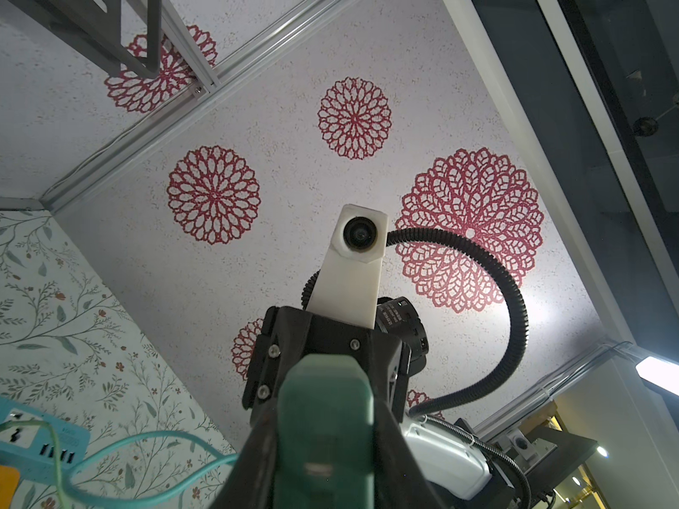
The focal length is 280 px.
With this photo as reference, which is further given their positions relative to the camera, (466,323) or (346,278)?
(466,323)

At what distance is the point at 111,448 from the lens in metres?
0.386

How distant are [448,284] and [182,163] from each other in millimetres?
670

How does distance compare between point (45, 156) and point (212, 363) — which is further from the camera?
point (212, 363)

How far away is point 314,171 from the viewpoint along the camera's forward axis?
2.133ft

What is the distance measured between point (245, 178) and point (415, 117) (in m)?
0.410

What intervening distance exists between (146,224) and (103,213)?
0.295 ft

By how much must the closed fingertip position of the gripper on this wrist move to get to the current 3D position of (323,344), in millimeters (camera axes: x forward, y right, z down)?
(59, -6, -4)

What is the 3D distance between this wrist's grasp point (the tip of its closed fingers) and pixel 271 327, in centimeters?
8.1

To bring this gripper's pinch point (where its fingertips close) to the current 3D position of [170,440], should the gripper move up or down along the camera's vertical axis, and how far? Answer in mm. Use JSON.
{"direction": "down", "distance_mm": 263}

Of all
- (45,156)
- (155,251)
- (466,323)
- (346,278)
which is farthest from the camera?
(466,323)

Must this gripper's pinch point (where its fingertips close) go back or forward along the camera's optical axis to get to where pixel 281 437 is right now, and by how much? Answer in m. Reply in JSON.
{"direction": "back", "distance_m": 0.024}

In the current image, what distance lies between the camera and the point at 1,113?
0.363 meters

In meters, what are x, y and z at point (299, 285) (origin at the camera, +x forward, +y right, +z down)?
(0.681, -0.098, 0.069)

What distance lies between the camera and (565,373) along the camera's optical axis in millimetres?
779

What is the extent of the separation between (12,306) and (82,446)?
0.683 feet

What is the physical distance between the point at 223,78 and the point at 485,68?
56.7 cm

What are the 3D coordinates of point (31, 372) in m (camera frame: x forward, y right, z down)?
(0.363, -0.407, 0.146)

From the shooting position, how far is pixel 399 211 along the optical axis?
0.681 metres

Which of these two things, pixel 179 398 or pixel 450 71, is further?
pixel 450 71

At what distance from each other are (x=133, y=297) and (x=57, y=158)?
0.295 m

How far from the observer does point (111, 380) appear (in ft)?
1.515

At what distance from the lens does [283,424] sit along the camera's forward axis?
0.072 meters

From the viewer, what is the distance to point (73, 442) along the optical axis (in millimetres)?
360

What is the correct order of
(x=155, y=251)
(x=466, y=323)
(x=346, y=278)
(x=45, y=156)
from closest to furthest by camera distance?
(x=346, y=278), (x=45, y=156), (x=155, y=251), (x=466, y=323)

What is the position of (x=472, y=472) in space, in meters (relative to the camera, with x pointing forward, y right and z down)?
(0.339, 0.155, 0.238)

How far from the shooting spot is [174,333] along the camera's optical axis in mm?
664
